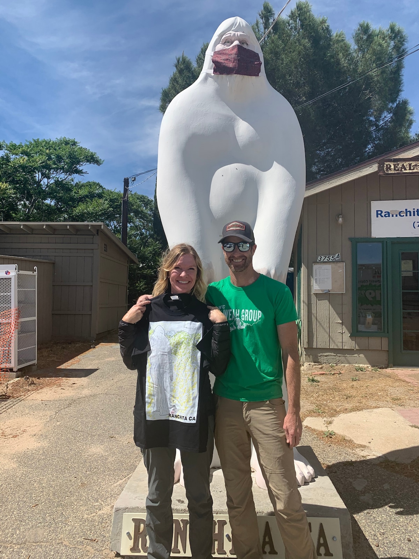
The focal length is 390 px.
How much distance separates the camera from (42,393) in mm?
4930

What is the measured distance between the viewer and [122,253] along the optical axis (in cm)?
1217

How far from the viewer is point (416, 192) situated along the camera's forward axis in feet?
20.5

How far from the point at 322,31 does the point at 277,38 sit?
180 centimetres

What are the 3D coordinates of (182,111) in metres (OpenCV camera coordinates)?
(-0.14, -0.88, 2.08)

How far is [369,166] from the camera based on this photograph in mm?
6117

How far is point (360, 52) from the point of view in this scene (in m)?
15.3

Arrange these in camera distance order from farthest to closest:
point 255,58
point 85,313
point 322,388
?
point 85,313
point 322,388
point 255,58

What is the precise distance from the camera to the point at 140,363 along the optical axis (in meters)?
1.61

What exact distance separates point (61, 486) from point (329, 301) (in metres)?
4.97

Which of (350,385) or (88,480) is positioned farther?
(350,385)

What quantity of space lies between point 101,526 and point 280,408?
129 centimetres

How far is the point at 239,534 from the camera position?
61.2 inches

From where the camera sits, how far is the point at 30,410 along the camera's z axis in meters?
4.23

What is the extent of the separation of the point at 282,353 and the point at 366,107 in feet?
51.7

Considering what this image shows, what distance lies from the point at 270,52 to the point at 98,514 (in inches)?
622

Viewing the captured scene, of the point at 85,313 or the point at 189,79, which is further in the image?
the point at 189,79

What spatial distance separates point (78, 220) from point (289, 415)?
1783 centimetres

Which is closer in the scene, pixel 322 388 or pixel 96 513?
pixel 96 513

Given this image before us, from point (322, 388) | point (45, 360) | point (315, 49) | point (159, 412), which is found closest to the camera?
point (159, 412)

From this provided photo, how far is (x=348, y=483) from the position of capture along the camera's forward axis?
265 centimetres

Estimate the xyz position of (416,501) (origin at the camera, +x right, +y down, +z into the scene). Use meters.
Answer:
(1.25, 1.34, 2.38)

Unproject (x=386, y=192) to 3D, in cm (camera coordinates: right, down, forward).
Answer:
(285, -140, 636)
